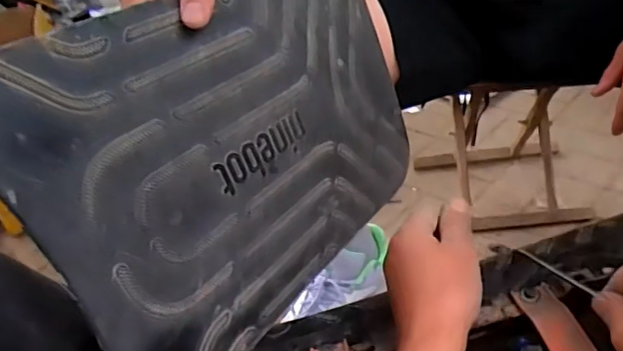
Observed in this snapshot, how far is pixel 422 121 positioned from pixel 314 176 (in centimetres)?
89.9

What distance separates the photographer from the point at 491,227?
39.68 inches

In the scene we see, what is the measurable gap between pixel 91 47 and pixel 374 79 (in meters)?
0.299

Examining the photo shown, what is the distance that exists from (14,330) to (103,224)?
2.96 inches

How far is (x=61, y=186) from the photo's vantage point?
1.161 feet

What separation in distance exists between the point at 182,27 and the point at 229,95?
0.192 feet

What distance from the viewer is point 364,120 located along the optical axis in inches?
22.87

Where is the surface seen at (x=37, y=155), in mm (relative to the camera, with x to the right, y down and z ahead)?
(-156, -11, 349)

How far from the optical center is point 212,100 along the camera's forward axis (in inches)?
17.28

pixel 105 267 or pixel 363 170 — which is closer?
pixel 105 267

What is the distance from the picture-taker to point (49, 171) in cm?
35.2

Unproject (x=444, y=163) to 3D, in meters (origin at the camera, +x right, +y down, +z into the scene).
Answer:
(0.287, -0.025, 1.183)

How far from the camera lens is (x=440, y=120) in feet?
4.421

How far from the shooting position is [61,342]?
36.6 centimetres

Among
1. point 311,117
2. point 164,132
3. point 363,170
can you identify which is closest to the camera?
point 164,132

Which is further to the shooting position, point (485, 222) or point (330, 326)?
point (485, 222)

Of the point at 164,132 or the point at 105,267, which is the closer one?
the point at 105,267

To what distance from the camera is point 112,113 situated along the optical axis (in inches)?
15.08

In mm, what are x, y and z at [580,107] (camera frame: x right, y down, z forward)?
(636, -160, 1274)

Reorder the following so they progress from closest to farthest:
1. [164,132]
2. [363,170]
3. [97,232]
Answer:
[97,232] → [164,132] → [363,170]

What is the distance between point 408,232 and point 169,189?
0.555ft

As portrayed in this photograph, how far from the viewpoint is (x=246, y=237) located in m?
0.454

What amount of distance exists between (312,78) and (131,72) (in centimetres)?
17.8
